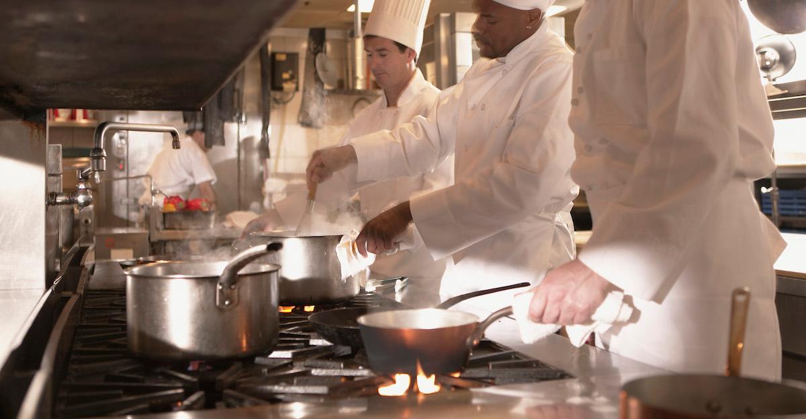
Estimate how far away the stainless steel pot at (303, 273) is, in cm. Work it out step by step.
Edge pixels: (248, 236), (359, 292)
Actual span ~ 30.7 cm
Apparent span = sqrt((359 - 248)**2 + (292 - 236)**2) = 124 px
Focal length ~ 730 px
Depth = focal length * actual span / apparent span = 730 * 30.7 / 124 = 180.7 cm
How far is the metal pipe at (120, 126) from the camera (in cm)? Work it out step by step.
Edge pixels: (90, 157), (178, 130)
Actual span ~ 25.3 cm
Apparent span = sqrt((178 - 90)**2 + (157 - 130)**2) = 92 px
Depth = focal length * actual span / apparent span = 730 * 25.3 / 92 = 200.8 cm
